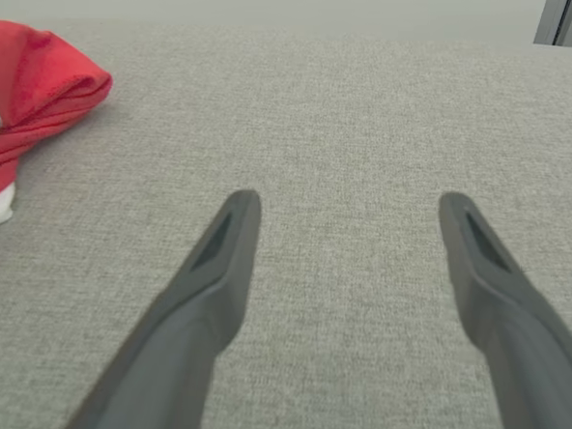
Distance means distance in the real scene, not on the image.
What is the direct line distance between the point at x=532, y=204 and the point at x=310, y=416? Round it.
14 cm
Please tell me the depth of the point at x=532, y=204 as seen from the camera. Round it.
21 cm
Which one is less deep in the scene, the point at x=96, y=319 or the point at x=310, y=416?
the point at x=310, y=416
How far does the point at x=159, y=163 lie from the point of view of this shot? Round it.
24 cm
How far does the camera sit from the point at x=202, y=40? Round it.
37 cm
which one closer to camera, the point at x=368, y=88 or the point at x=530, y=385?
the point at x=530, y=385
How long would a straight line from the point at x=96, y=319 to the point at x=159, y=163 be? Round it.
9 cm
